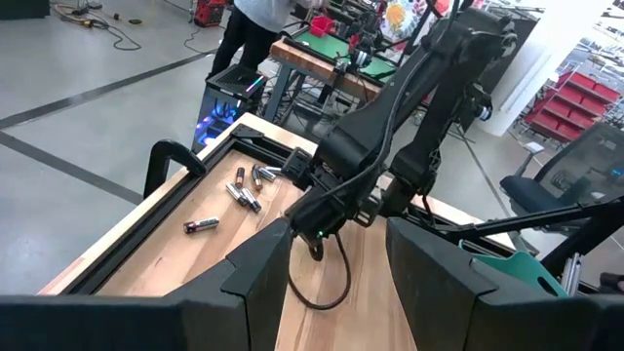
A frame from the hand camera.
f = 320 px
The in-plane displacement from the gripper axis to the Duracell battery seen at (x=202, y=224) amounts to 17.2 cm to the left and 16.3 cm down.
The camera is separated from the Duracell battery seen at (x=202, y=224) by 45.5 cm.
